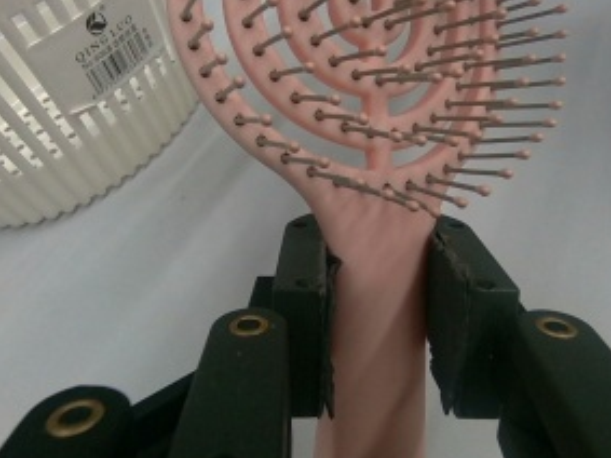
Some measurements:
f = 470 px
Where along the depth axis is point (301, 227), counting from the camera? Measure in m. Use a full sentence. From the look of it, point (301, 227) is 0.10 m from the camera.
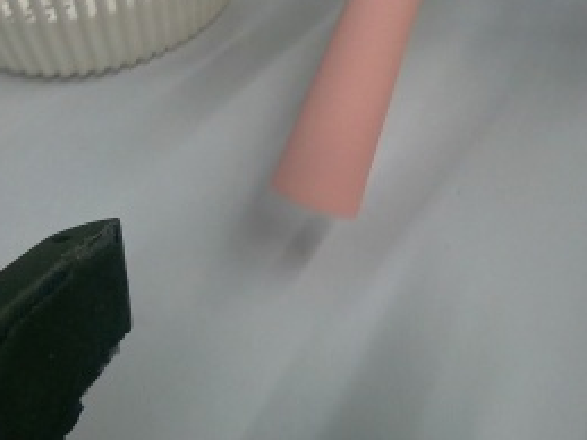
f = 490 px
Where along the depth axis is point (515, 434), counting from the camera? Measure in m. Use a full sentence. From the look of it, point (515, 434) is 0.14 m from the camera.
